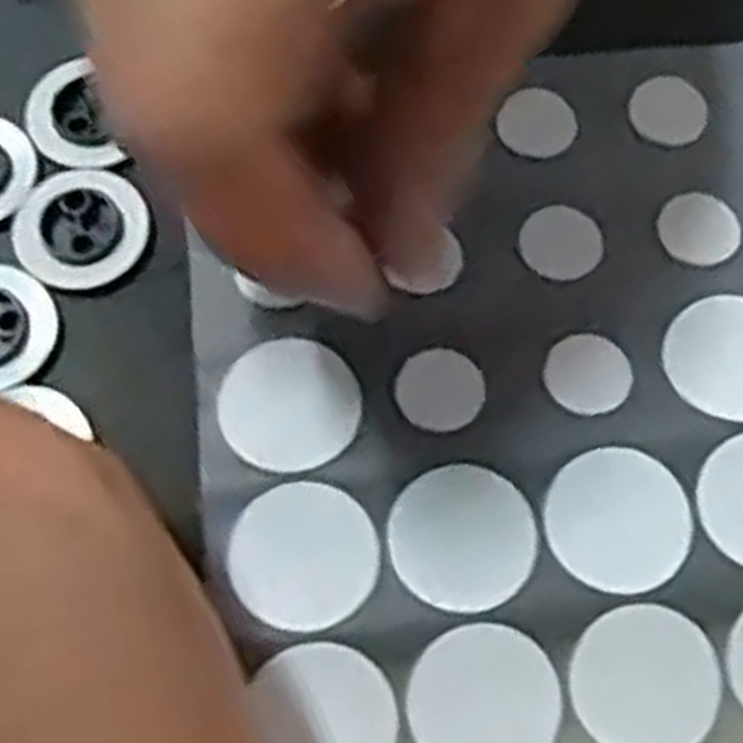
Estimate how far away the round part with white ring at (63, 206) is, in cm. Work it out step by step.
Opposite edges: (11, 228), (153, 228)
True size ≈ 3.0 cm
Apparent size = 153 - 11 = 142 px
Focal length ≈ 1170 px
Depth = focal length × true size / apparent size = 1170 × 3.0 / 142 = 24.7 cm
